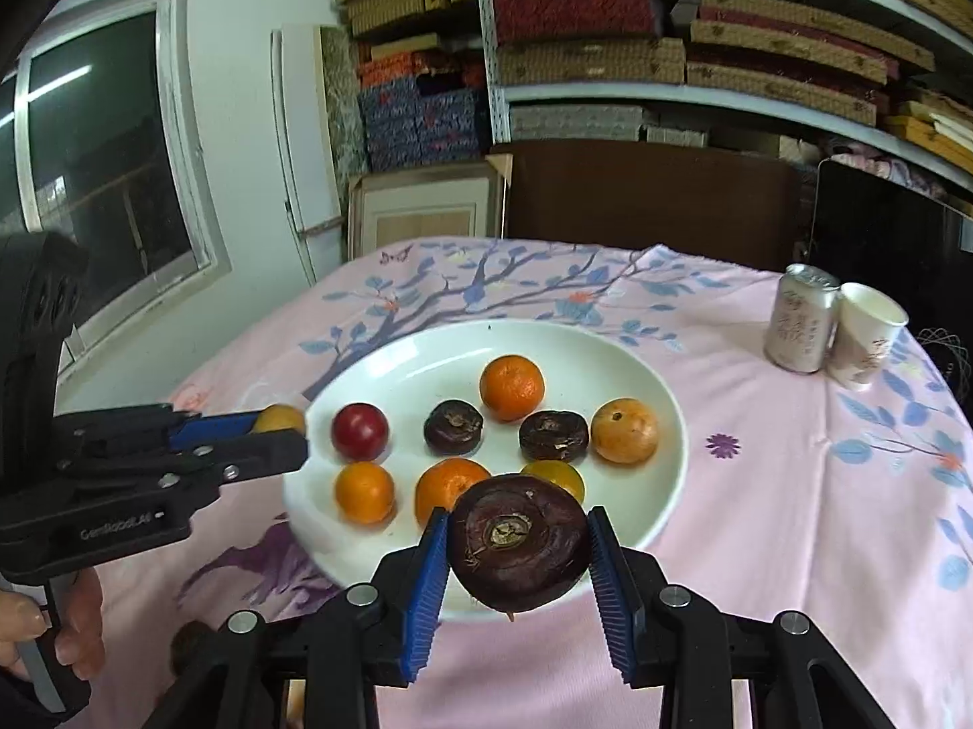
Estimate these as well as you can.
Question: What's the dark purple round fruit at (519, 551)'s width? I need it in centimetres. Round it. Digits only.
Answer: 4

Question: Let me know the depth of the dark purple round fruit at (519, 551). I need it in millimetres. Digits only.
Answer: 105

